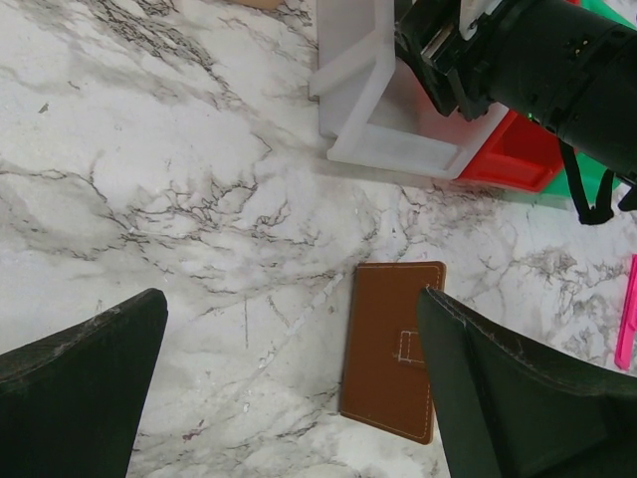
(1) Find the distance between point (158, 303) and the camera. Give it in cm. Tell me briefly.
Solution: That's 14.0 cm.
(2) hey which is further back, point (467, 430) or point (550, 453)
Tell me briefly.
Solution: Point (467, 430) is further away.
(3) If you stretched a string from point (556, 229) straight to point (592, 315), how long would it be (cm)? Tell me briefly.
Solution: The distance is about 12.2 cm.
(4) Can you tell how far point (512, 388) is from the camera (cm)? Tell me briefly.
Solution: Roughly 8.2 cm.
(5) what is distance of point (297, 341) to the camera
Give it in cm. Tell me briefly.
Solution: Looks like 28.3 cm.
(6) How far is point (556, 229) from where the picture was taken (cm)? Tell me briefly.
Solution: 48.0 cm, roughly.
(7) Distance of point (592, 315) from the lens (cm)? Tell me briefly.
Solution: Looks like 51.1 cm.
